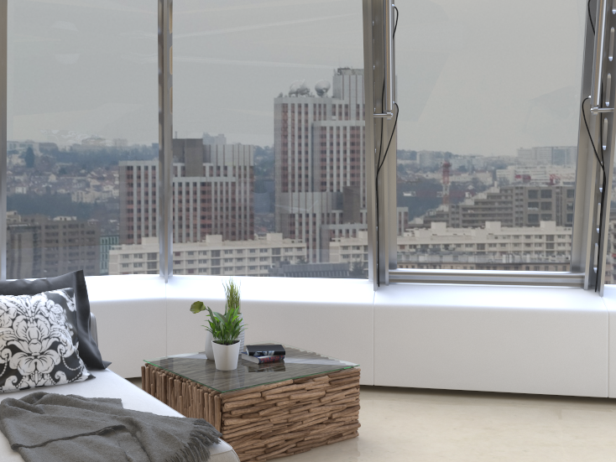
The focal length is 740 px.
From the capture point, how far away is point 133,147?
5.61 m

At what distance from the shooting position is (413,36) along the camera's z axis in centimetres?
517

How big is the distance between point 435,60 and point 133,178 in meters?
2.42

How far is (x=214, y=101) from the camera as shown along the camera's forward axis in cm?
553

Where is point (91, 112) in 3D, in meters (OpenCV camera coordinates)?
(-1.60, -0.88, 5.40)

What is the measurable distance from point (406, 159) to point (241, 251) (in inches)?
58.8

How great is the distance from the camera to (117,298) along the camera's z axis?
5.43m

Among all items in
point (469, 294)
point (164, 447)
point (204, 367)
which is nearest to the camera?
point (164, 447)

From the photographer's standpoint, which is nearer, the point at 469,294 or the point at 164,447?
the point at 164,447

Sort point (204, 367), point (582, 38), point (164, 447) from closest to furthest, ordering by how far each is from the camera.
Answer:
point (164, 447) → point (204, 367) → point (582, 38)

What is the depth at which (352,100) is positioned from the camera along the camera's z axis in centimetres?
538

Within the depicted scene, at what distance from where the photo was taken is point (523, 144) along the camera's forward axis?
5.32 meters

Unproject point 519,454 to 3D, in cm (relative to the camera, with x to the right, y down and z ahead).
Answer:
(114, 121, 419)

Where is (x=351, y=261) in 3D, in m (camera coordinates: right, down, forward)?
(0.33, 0.23, 5.81)

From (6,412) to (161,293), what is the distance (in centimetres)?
256

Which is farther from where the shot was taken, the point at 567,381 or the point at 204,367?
the point at 567,381

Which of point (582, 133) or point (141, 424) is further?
point (582, 133)

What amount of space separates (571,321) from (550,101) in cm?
150

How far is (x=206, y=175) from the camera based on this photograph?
18.8 feet

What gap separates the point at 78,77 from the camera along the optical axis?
5277 mm

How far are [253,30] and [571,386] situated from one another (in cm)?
329

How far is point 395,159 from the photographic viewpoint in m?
5.45

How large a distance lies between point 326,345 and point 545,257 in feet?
5.68
